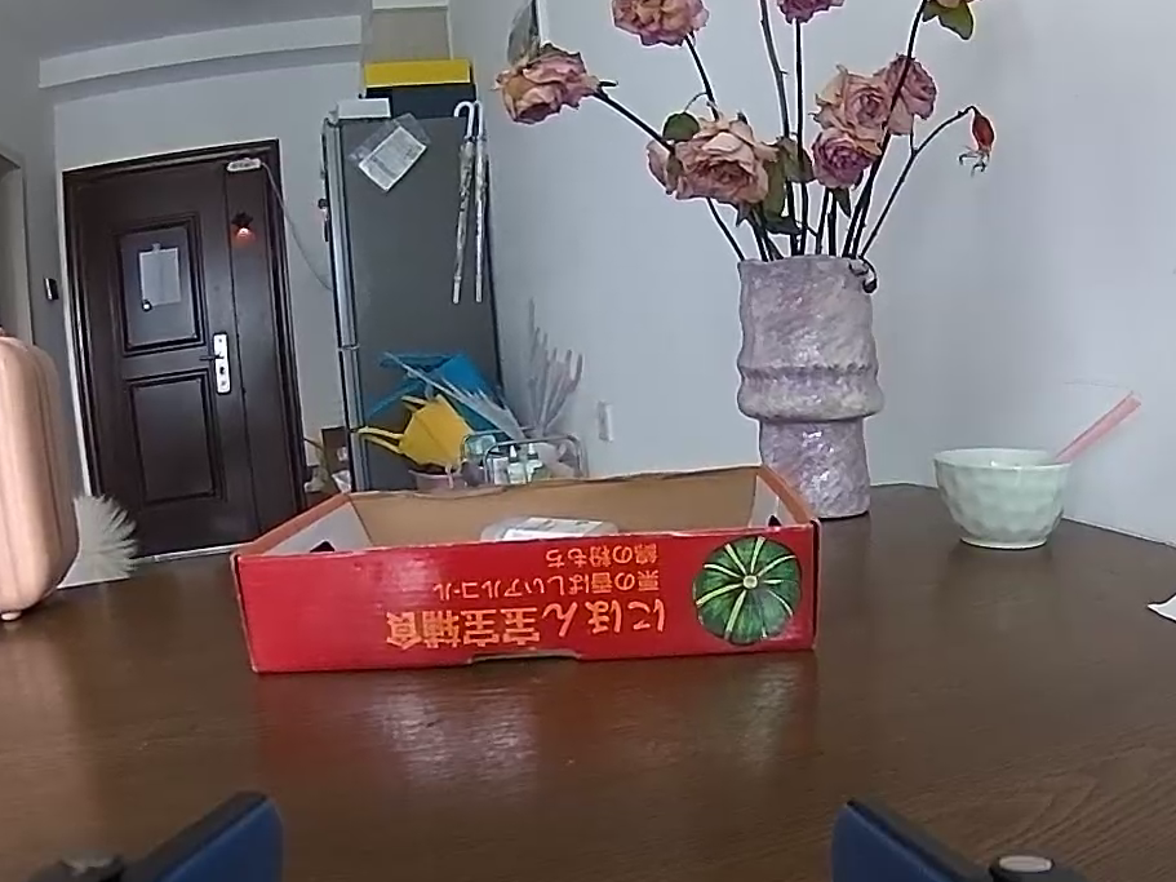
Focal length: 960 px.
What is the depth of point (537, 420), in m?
2.935
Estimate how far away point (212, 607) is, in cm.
70.2
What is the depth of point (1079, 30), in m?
0.649
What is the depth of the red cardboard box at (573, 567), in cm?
53.1
